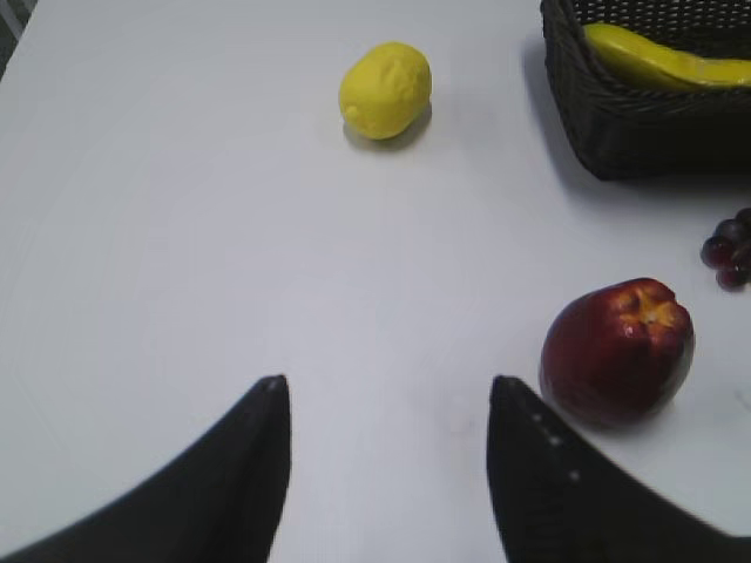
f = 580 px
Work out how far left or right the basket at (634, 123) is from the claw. Right by 15 centimeters
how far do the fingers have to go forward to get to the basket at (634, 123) 26 centimeters
